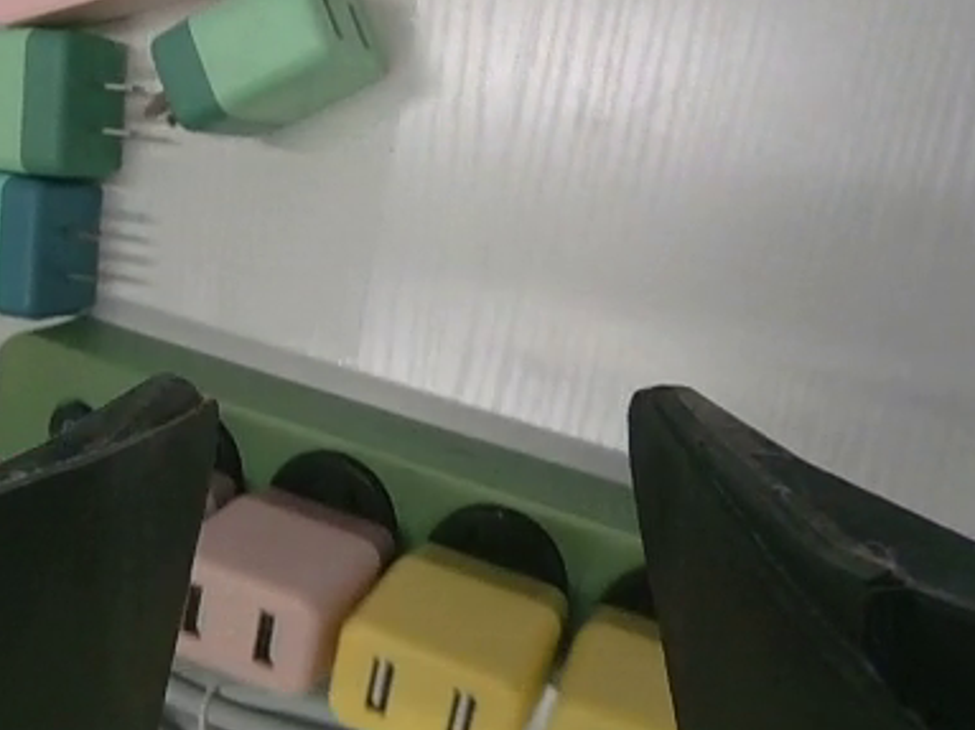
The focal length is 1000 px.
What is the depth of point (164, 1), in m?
0.278
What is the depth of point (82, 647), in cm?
10.1
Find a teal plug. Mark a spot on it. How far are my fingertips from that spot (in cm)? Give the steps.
Where the fingertips would meet: at (417, 401), depth ~ 14.9 cm
Teal plug: at (283, 49), depth ~ 23.5 cm
Ahead = object depth - fingertip depth = 23.5 - 14.9 = 8.6 cm
Right of the fingertips ~ -3.3 cm
Down from the fingertips ~ -7.2 cm
Straight-line distance = sqrt(ahead**2 + right**2 + down**2) = sqrt(8.6**2 + (-3.3)**2 + (-7.2)**2) = 11.7 cm
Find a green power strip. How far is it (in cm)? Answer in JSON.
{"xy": [59, 372], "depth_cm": 27.8}
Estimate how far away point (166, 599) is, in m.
0.132
